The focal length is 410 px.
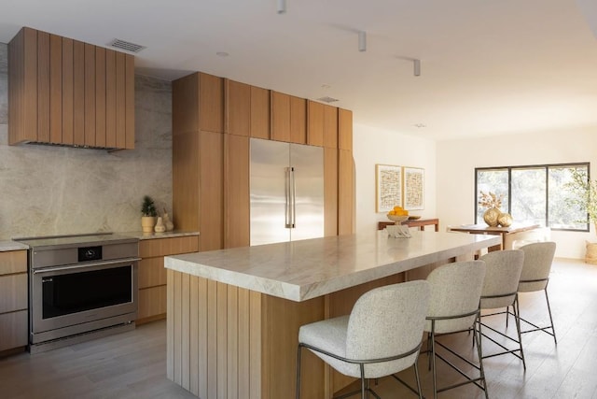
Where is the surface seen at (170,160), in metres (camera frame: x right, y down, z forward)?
(-1.50, -0.46, 4.74)

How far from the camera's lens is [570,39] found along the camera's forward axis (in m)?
3.48

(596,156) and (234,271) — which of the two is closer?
(234,271)

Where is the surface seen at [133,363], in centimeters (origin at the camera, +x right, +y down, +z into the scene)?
(-123, 122, 303)

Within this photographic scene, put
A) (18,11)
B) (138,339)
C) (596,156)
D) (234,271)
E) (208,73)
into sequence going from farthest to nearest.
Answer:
(596,156)
(208,73)
(138,339)
(18,11)
(234,271)

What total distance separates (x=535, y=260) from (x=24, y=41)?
14.5 feet

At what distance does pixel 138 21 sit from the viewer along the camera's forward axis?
3156mm

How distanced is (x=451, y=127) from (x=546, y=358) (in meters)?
5.54

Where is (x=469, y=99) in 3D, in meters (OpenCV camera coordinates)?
(2.36, -1.38, 5.59)

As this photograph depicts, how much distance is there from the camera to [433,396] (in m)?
2.49

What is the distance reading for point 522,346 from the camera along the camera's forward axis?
10.9ft

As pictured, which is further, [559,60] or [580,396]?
[559,60]

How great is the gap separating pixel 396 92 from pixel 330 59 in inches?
60.5

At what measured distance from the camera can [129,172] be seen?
4.40 m

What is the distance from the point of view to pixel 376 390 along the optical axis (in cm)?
256

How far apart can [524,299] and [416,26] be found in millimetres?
3567

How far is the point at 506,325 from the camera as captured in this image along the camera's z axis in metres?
3.77

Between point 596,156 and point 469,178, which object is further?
point 469,178

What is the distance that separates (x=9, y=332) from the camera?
10.2ft

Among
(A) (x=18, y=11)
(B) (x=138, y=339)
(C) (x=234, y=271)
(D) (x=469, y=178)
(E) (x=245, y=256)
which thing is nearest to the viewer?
(C) (x=234, y=271)

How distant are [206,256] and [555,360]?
2.68 metres

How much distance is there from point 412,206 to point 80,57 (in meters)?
7.14

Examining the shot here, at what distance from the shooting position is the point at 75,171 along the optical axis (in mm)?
4008
